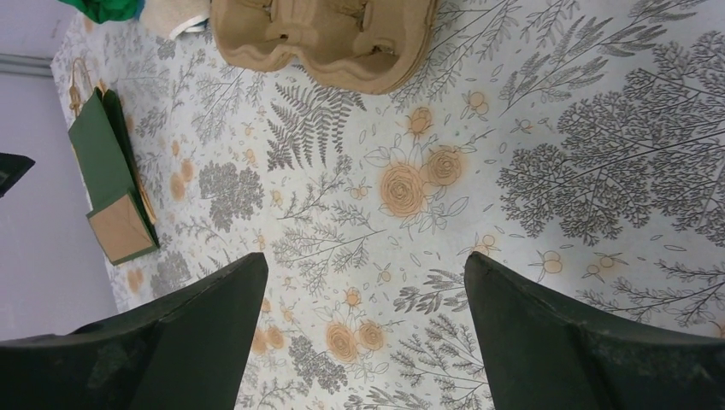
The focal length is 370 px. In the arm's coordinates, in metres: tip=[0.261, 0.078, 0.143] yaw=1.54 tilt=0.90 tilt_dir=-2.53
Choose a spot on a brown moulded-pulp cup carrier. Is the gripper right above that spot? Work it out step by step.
Brown moulded-pulp cup carrier: at (358, 40)
Where the gripper would land: (486, 204)
Offset right in the picture: about -0.100 m
Offset up in the picture: about 0.120 m
Picture right, in the arm's axes = (cos(yaw), sin(yaw)) = (cos(1.54), sin(1.54)) = (0.031, 1.000)
Picture up, in the arm's axes = (-sin(yaw), cos(yaw)) = (-1.000, 0.031)
Move = offset right * picture right + offset up * picture up = -0.100 * (0.031, 1.000) + 0.120 * (-1.000, 0.031) = (-0.123, -0.096) m
Target = tip + move = (0.261, 0.078) + (-0.123, -0.096) = (0.138, -0.018) m
Distance to move = sqrt((-0.123)^2 + (-0.096)^2) = 0.156 m
Lined up (within 0.02 m)? 0.156 >= 0.02, so no
